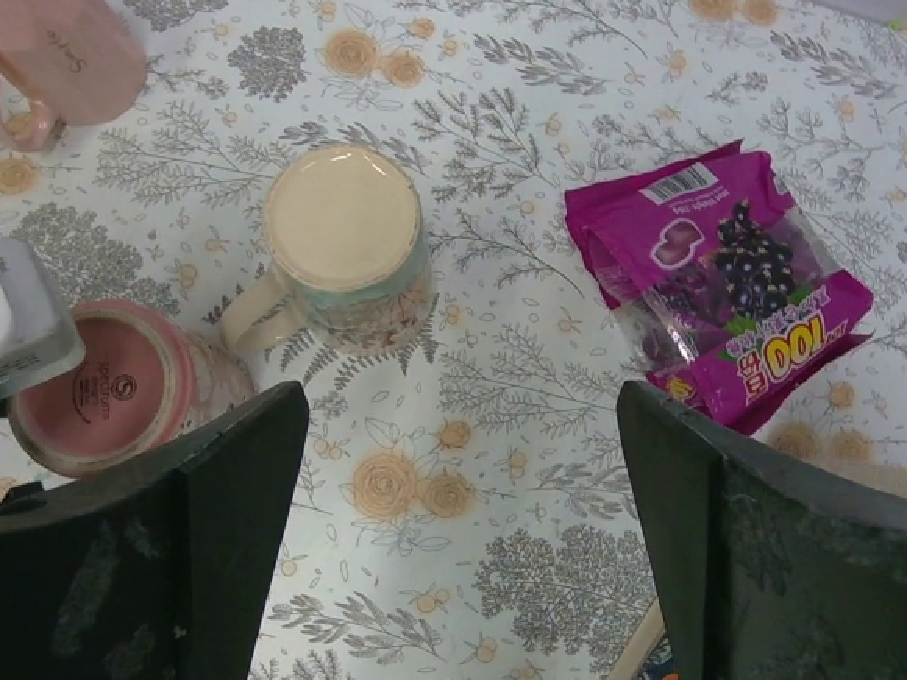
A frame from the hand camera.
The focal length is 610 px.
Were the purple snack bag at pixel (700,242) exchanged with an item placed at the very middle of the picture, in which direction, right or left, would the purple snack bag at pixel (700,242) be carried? Left.
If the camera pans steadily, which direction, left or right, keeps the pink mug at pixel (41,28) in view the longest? Left.
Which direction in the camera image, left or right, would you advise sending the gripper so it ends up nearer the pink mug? Left.
